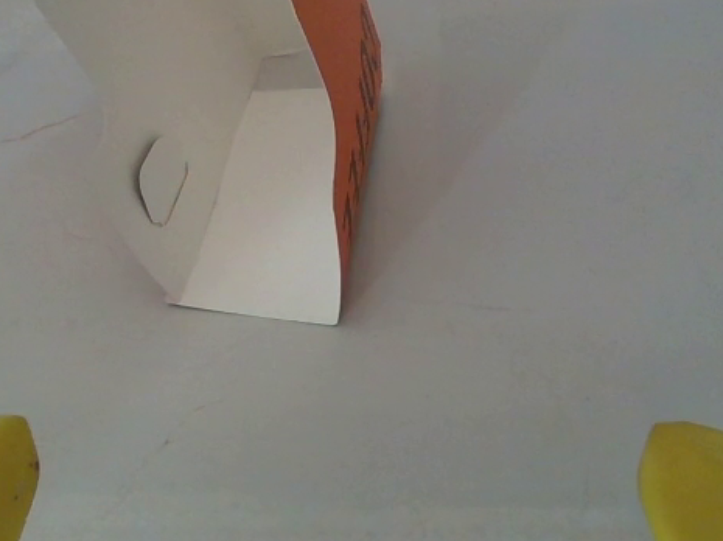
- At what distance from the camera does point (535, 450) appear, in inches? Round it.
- ~6in
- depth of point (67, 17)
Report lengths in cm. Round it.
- ~15cm
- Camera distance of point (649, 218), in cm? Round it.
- ~19cm
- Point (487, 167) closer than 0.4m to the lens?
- Yes
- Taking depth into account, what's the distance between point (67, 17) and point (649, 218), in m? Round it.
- ~0.18m
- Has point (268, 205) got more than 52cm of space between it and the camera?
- No
